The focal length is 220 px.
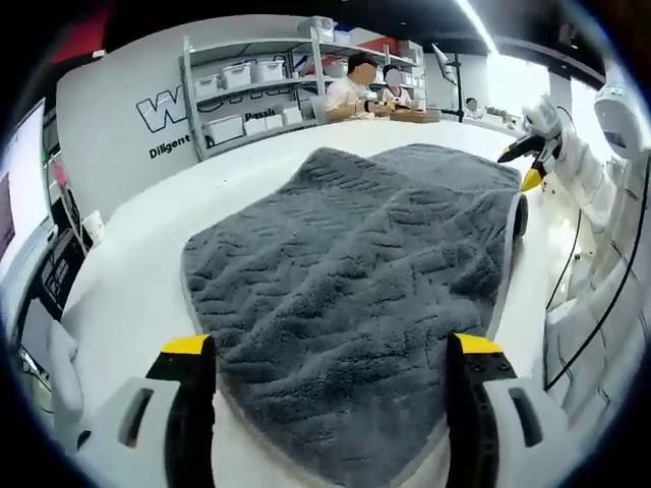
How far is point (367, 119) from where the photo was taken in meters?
1.332

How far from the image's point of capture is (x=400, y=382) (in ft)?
0.305

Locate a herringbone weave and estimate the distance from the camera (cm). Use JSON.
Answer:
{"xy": [357, 295], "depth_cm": 15.5}

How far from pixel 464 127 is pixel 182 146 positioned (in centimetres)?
278.7

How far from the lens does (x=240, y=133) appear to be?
205.3 centimetres

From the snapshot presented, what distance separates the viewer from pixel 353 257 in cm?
18.8

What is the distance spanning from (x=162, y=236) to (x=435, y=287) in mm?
394

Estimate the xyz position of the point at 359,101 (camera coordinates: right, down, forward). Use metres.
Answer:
(0.225, -1.061, 1.348)

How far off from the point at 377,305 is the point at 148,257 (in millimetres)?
322

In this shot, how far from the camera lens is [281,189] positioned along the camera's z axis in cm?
33.0

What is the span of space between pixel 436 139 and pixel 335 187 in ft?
1.873

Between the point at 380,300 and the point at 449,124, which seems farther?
the point at 449,124

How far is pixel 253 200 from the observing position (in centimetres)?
32.9

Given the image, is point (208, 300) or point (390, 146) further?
point (390, 146)

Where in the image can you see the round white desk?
[132, 284]

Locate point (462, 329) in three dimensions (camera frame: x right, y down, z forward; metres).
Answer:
(0.086, 0.057, 0.112)

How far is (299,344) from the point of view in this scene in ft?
0.416

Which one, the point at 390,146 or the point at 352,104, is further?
the point at 352,104

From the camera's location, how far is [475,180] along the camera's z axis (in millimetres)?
314
